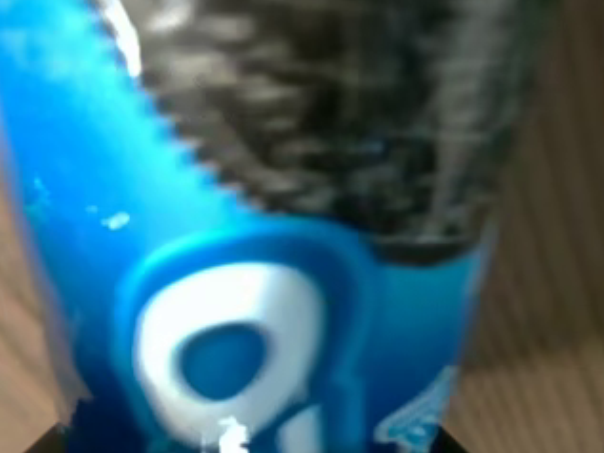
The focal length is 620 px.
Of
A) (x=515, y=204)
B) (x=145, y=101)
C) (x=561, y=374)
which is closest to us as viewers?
(x=145, y=101)

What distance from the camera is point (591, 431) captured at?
0.411 feet

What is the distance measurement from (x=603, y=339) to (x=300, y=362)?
0.072 m

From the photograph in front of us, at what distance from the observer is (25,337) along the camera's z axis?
0.090 meters

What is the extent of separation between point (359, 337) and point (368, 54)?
27 mm

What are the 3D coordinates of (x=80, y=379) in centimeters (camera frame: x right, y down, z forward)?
(-2.2, 1.5, 6.0)

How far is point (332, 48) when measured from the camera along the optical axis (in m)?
0.051

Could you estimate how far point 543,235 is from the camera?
0.310ft

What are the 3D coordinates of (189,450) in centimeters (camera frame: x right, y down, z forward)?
(-1.1, 2.2, 6.1)

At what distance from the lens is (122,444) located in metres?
0.062

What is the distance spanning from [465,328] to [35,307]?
6.7 cm

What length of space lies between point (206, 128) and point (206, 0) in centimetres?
1.0

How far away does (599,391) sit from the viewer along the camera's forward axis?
0.118 m

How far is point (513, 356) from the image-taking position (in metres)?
0.109

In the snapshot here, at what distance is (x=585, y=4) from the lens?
7.6 cm

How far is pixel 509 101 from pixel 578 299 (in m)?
0.040

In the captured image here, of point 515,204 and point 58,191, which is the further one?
point 515,204

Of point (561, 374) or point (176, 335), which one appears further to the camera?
point (561, 374)

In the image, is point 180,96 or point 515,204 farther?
point 515,204

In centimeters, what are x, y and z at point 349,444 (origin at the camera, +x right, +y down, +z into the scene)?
(0.5, 2.2, 6.4)

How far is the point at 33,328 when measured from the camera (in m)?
0.089

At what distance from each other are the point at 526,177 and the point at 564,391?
49 millimetres

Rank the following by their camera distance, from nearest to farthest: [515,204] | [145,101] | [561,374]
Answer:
1. [145,101]
2. [515,204]
3. [561,374]
